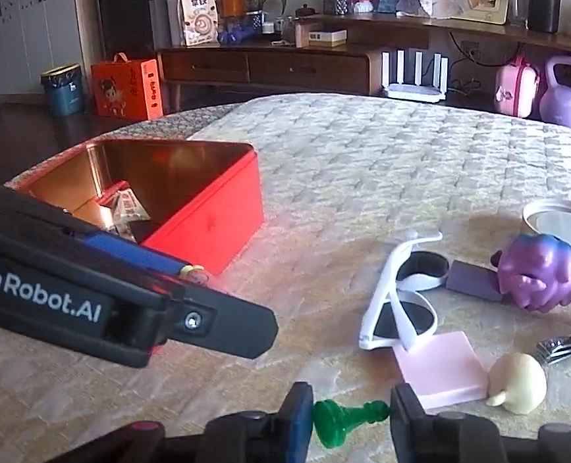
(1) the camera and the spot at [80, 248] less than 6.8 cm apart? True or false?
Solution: false
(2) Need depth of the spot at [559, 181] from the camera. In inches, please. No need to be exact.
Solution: 17 in
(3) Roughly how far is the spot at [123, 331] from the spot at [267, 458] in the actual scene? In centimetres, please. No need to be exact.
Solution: 4 cm
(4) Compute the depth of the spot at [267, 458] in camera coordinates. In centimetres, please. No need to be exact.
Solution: 9 cm
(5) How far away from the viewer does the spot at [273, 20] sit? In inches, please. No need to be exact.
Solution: 86 in
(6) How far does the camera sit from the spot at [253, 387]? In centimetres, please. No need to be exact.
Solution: 24 cm
